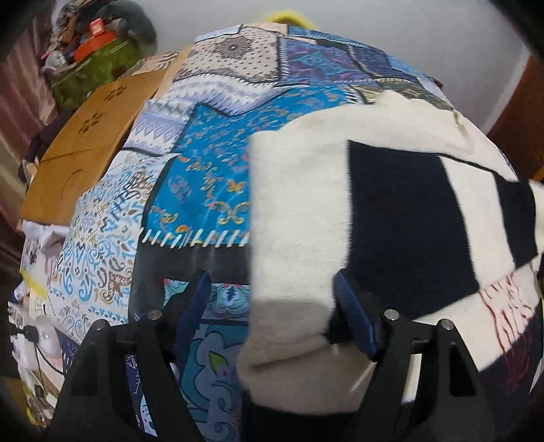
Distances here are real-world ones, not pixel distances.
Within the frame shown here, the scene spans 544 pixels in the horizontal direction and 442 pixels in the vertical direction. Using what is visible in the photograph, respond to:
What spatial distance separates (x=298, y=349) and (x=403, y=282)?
71 millimetres

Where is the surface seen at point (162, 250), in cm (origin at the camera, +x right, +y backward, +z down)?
(-9.5, -15.9, 2.6)

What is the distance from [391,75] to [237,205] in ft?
1.818

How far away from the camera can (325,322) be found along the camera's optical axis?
101mm

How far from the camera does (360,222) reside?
0.426ft

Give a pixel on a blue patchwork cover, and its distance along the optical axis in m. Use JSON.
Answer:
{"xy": [211, 160], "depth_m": 0.206}

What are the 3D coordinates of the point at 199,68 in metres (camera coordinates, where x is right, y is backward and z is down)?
(-0.158, -0.341, -0.321)

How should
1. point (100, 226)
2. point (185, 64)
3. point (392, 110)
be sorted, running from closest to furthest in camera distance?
point (100, 226)
point (392, 110)
point (185, 64)

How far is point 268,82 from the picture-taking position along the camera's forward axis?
358mm

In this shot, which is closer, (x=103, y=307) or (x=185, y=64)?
(x=103, y=307)

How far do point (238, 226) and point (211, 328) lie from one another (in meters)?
0.078

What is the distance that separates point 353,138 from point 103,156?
39.1cm

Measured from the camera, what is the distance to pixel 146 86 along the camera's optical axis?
1.259ft

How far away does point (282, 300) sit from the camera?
0.111m

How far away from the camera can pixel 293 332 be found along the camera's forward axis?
99 mm

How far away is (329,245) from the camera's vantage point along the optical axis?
125mm

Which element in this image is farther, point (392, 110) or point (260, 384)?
point (392, 110)

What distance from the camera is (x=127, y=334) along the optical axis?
0.059 meters

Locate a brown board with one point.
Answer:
(85, 143)
